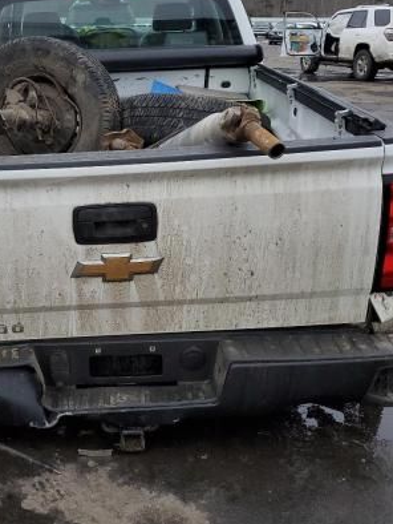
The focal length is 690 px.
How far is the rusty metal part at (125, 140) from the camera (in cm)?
332.0
